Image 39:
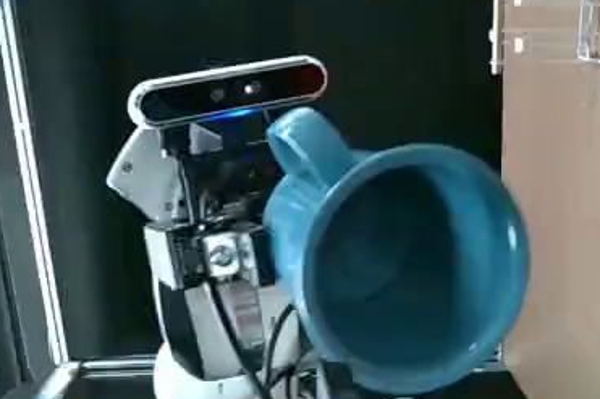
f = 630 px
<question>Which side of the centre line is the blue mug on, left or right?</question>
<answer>right</answer>
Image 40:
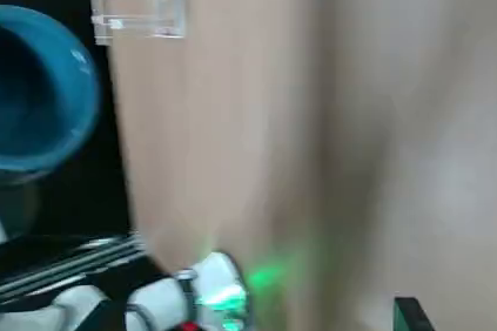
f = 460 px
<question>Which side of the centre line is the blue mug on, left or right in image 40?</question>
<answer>left</answer>
